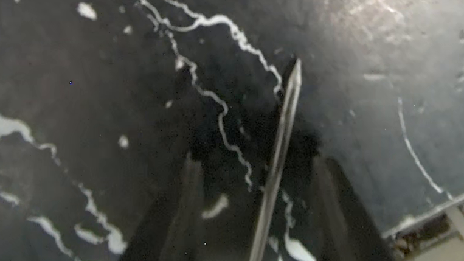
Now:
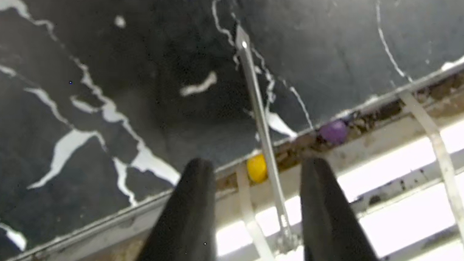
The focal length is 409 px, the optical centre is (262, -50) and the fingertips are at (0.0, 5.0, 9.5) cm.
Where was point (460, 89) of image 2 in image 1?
out of view
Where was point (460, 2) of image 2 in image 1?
out of view
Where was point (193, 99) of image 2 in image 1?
[204, 226]
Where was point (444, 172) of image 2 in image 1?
out of view
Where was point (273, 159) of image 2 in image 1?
out of view
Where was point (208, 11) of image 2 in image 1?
[214, 127]
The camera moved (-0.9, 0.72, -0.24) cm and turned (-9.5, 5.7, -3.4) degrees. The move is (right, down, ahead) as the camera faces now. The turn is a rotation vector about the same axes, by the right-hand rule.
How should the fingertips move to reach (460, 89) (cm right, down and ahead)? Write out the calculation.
In image 1: out of view, so can't triangulate
Depth ≈ 12.5 cm
Right of the camera ≈ 6.1 cm
Down from the camera ≈ 4.0 cm
From the fingertips = (right, down, depth) - fingertips = (6.1, 4.0, 12.5) - (0.0, 5.0, 9.5) = (6.1, -1.0, 3.0) cm
Between the fingers? no
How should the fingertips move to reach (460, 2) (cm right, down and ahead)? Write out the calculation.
In image 1: out of view, so can't triangulate
Depth ≈ 11.0 cm
Right of the camera = (x - centre x) · depth / focal length = (460 - 262) · 11.0 / 409 = 5.3 cm
Down from the camera = (y - centre y) · depth / focal length = (2 - (-50)) · 11.0 / 409 = 1.4 cm
From the fingertips = (right, down, depth) - fingertips = (5.3, 1.4, 11.0) - (0.0, 5.0, 9.5) = (5.3, -3.6, 1.5) cm
Between the fingers? no
